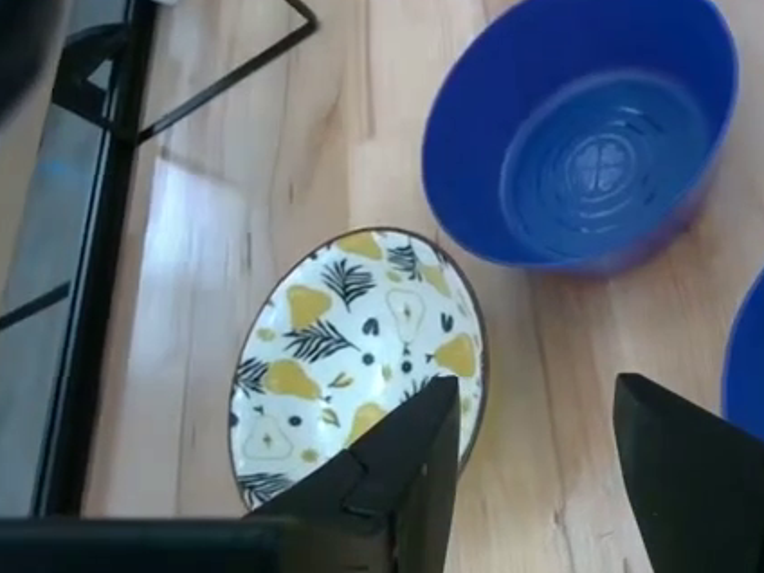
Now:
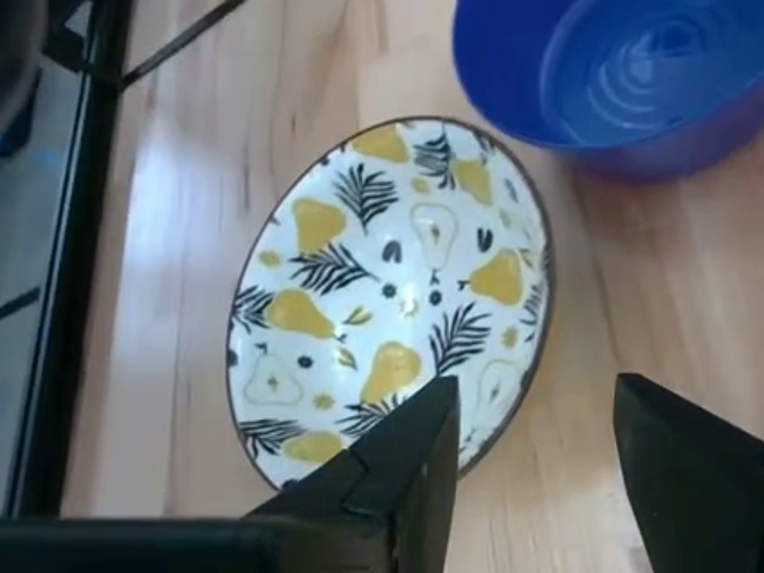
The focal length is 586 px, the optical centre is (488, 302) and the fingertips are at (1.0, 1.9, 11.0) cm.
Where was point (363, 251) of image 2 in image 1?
[346, 326]
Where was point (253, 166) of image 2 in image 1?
[254, 230]
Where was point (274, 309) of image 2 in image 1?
[270, 376]
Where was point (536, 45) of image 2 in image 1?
[494, 161]
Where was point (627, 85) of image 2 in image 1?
[573, 192]
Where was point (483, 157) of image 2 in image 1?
[440, 266]
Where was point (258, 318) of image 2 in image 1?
[256, 384]
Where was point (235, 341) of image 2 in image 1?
[236, 405]
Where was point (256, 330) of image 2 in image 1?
[254, 395]
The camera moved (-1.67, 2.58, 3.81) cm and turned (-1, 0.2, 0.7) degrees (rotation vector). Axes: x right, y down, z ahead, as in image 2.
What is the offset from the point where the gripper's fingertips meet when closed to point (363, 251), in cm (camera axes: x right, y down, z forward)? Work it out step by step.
In image 1: (346, 326)
Lens distortion: small
With the camera's turn undone = (346, 326) rotated by (1, -0.2, -0.7) degrees = (344, 318)
Parallax in y = 318 - 251 = 67 px
Pixels from centre = 318 - 302 = 16 px
Depth = (focal length * move down - pixels from centre * move ahead) / parallax = (586 * 2.58 - 16 * 3.81) / 67 = (1511.88 - 60.96) / 67 = 1450.92 / 67 = 21.7 cm
Right of the camera = (x - centre x) * depth / focal length = (363 - 488) * 21.7 / 586 = -4.6 cm
Down from the camera = (y - centre y) * depth / focal length = (251 - 302) * 21.7 / 586 = -1.9 cm
Offset = (right, down, depth) - fingertips = (-4.6, -1.9, 21.7) - (1.0, 1.9, 11.0) = (-5.6, -3.8, 10.7) cm
Between the fingers? no
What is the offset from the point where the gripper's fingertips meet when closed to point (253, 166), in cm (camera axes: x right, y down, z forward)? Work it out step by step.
In image 1: (254, 230)
Lens distortion: small
With the camera's turn undone = (254, 230) rotated by (1, -0.2, -0.7) degrees = (250, 222)
Parallax in y = 222 - 166 = 56 px
Pixels from centre = 222 - 302 = -80 px
Depth = (focal length * move down - pixels from centre * move ahead) / parallax = (586 * 2.58 - (-80) * 3.81) / 56 = (1511.88 - (-304.8)) / 56 = 1816.68 / 56 = 32.4 cm
Right of the camera ≈ -13.2 cm
Down from the camera ≈ -7.6 cm
Offset = (right, down, depth) - fingertips = (-13.2, -7.6, 32.4) - (1.0, 1.9, 11.0) = (-14.2, -9.5, 21.4) cm
Between the fingers? no
